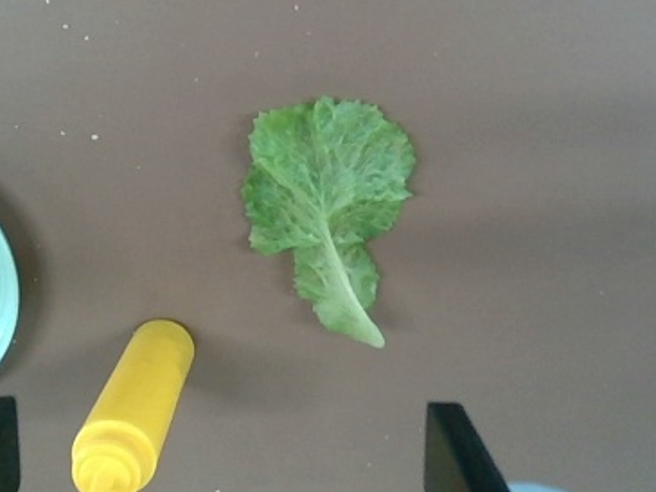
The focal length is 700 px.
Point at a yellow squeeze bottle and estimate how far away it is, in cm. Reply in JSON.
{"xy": [119, 440], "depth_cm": 36.9}
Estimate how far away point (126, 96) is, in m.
0.472
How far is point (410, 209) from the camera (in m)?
0.481
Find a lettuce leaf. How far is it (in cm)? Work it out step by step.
Pixel: (324, 189)
Edge pixels: (306, 298), (341, 102)
Apparent size = sqrt((341 - 306)^2 + (298 - 102)^2) = 199 px
Physical size ≈ 13.7 cm
Depth = focal length * physical size / apparent size = 700 * 13.7 / 199 = 48.2 cm
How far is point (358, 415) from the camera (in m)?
0.520
